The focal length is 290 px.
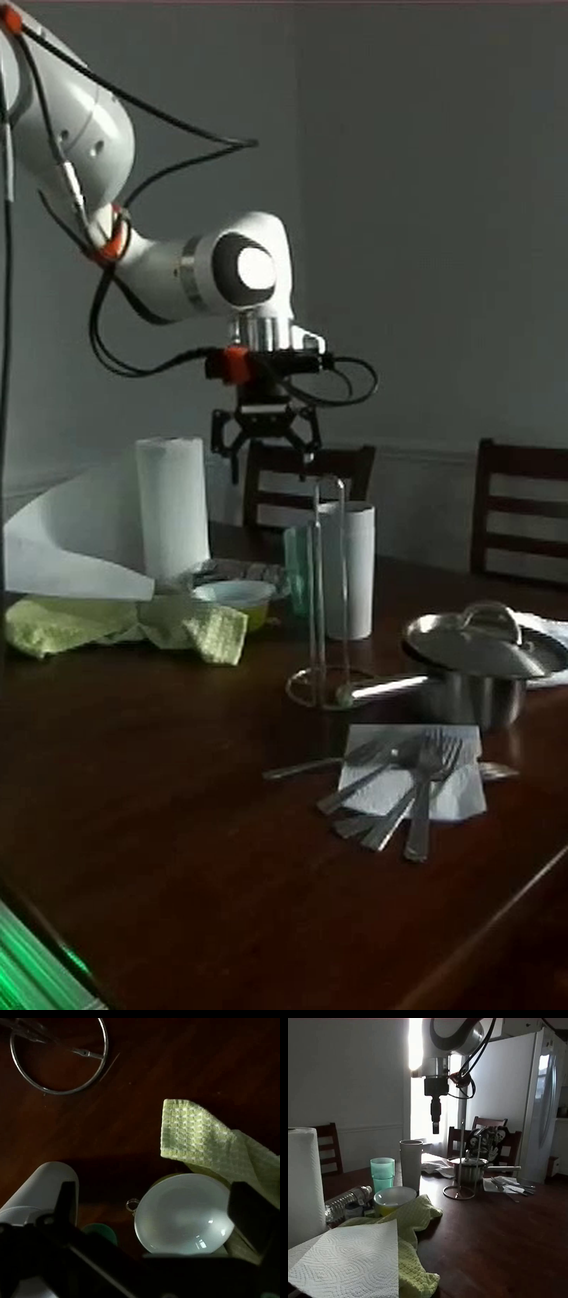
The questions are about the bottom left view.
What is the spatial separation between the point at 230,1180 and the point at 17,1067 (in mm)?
312

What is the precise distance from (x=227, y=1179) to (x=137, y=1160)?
0.123 m

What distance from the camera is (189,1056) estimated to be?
1.267ft

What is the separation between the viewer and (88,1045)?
36.6 centimetres

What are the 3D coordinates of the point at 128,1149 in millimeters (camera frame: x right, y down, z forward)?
(-17, -13, 414)

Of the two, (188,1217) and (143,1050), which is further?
(188,1217)

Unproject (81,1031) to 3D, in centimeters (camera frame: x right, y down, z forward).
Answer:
(-7.6, -16.3, 36.0)

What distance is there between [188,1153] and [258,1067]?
0.153 meters

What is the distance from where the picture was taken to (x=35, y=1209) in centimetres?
24.3

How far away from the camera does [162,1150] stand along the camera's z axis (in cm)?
36.7

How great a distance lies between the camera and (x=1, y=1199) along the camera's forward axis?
0.412m

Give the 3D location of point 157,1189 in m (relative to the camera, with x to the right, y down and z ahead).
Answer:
(0.021, 0.041, 0.377)

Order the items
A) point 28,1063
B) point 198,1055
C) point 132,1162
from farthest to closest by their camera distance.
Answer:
point 132,1162, point 198,1055, point 28,1063

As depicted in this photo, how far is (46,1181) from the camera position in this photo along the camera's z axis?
319 mm

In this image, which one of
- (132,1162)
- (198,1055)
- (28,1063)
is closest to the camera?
(28,1063)

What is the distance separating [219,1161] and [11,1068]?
11.53 inches

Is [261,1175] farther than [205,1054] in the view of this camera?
Yes

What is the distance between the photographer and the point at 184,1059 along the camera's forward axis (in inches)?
15.22

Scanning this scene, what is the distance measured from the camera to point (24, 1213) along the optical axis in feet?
0.771

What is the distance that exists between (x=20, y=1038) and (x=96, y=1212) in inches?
10.60

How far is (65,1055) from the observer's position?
0.365 m

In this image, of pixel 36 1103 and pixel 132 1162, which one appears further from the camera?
pixel 132 1162

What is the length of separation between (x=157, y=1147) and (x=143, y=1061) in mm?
120
